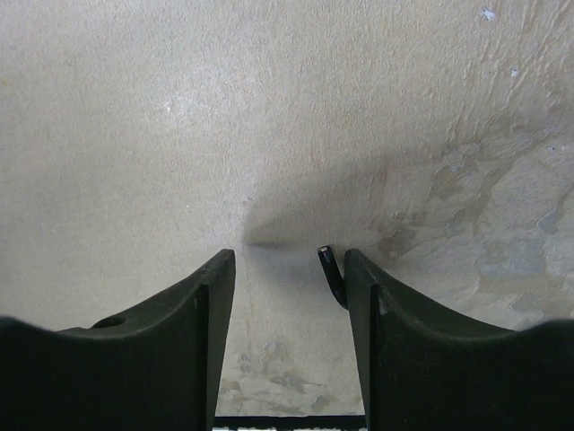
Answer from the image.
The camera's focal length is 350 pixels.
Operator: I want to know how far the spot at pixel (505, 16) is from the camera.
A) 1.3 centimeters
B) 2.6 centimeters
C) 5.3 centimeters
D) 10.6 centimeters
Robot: D
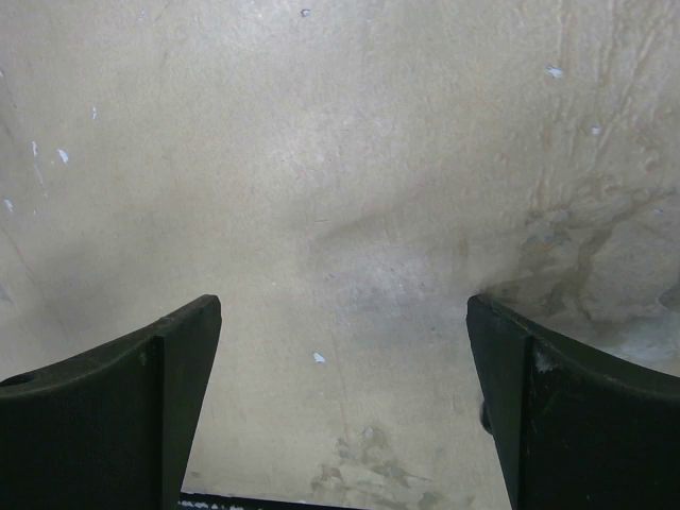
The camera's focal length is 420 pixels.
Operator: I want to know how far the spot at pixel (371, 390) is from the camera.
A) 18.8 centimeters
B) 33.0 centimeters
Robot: A
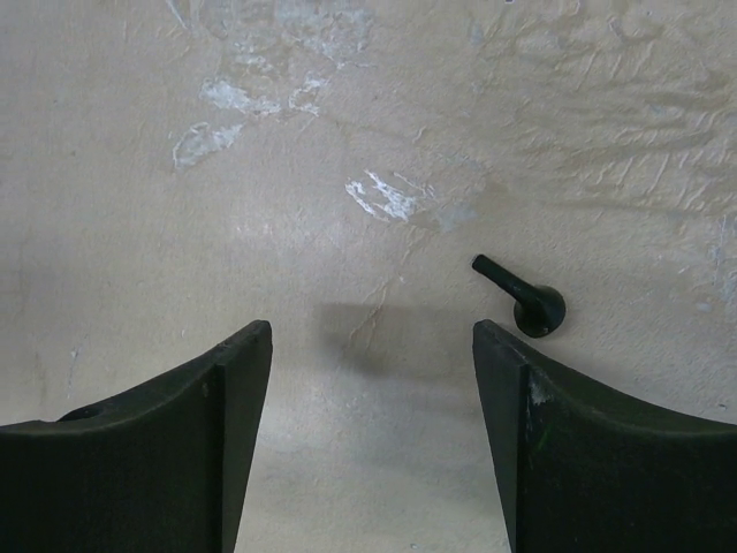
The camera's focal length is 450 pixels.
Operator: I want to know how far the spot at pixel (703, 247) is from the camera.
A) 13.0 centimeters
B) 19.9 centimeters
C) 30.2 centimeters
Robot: A
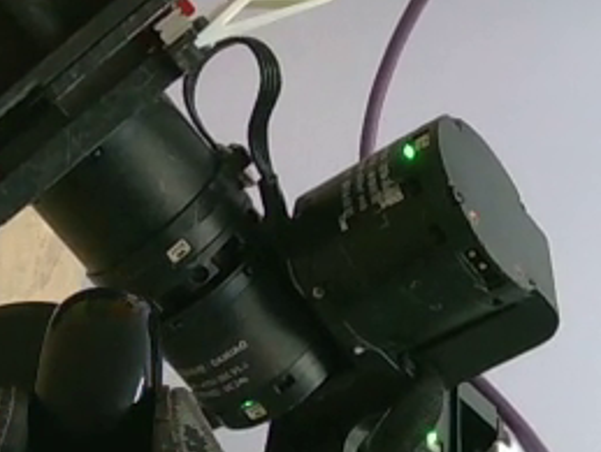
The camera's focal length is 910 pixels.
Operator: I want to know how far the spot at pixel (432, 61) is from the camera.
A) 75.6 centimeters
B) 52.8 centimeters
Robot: A
